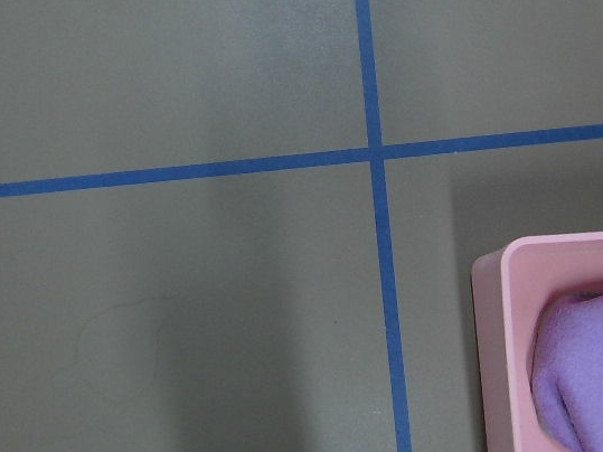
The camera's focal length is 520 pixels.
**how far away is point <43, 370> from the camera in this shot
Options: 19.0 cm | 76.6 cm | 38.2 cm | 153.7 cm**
38.2 cm

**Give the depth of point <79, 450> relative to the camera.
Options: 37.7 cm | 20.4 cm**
37.7 cm

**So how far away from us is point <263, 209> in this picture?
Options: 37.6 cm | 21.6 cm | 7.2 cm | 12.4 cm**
37.6 cm

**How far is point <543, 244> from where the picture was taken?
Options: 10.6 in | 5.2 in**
10.6 in

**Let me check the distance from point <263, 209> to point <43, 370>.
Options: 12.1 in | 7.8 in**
7.8 in

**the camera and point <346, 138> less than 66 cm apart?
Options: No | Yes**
Yes

